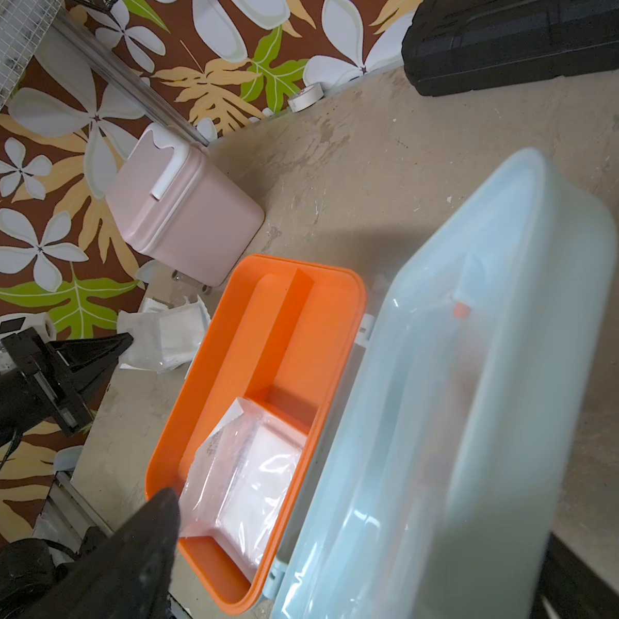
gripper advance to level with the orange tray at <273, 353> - 19.3 centimetres.
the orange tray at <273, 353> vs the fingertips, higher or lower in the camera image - Higher.
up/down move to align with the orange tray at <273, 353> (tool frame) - Down: 8.1 centimetres.
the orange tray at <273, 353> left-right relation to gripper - Left.
